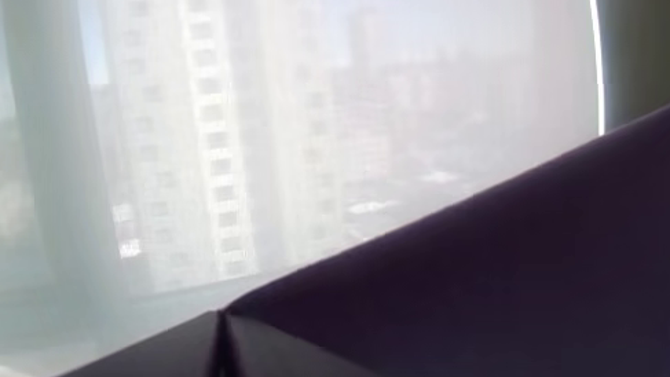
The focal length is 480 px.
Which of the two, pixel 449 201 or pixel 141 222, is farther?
pixel 449 201

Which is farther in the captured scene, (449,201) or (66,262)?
(449,201)

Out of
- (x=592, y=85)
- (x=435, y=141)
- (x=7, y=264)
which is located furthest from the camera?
(x=592, y=85)

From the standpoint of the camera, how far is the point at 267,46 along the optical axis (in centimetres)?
81.7

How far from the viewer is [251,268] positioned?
2.902 ft

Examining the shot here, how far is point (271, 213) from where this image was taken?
87.8 cm

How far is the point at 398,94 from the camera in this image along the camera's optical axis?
0.934 meters

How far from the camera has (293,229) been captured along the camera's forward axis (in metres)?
0.901

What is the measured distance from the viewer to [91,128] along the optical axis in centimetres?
72.4

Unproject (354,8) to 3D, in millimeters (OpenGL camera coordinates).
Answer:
(49, 341, -868)

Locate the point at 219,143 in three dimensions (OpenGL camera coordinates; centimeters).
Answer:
(-20.2, 8.0, -81.6)

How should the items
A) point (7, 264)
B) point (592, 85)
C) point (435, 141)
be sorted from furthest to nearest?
1. point (592, 85)
2. point (435, 141)
3. point (7, 264)

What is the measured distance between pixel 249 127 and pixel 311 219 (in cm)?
21.4

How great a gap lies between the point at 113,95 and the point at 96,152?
0.336ft

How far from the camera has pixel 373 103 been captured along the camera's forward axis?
917 millimetres

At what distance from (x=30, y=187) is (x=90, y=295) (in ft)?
0.751

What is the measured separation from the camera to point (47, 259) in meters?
0.729

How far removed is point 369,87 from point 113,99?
475mm

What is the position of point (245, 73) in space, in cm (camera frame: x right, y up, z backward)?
(-15.3, 20.4, -81.2)

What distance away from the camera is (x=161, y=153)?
2.559ft

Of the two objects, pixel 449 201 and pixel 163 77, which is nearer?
pixel 163 77

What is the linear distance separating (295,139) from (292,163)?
0.143ft

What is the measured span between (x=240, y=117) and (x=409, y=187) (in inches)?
14.97
